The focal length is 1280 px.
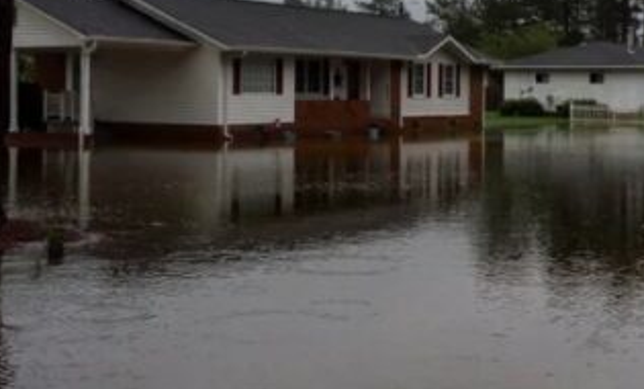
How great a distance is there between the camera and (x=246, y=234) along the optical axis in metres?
14.2

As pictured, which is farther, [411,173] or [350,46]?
[350,46]

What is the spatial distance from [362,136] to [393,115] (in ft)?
7.84

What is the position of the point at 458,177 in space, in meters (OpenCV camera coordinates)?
(2.45, -0.31, 22.73)

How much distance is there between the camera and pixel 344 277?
11.2 meters

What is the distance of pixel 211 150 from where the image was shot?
3023cm

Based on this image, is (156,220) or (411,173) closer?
(156,220)

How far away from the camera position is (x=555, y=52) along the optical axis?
63552 mm

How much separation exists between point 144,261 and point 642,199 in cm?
903

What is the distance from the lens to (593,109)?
5455 cm

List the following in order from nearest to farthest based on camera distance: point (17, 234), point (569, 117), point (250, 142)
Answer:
point (17, 234) < point (250, 142) < point (569, 117)

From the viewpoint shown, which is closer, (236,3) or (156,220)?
(156,220)

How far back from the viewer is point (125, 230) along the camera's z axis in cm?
1437

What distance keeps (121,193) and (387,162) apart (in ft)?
29.6

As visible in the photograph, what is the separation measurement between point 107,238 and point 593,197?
8062mm

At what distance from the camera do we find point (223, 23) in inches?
1408

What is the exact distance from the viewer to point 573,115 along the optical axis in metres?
54.1

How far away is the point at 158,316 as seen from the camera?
30.6ft

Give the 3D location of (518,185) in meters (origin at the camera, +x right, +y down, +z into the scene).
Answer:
(3.25, -0.15, 21.04)

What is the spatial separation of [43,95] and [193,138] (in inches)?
181

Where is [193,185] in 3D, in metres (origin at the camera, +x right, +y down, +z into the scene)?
(-2.04, -0.15, 20.46)

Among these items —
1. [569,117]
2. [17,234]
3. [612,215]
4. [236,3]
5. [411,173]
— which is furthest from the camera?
[569,117]

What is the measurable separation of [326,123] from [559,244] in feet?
80.5
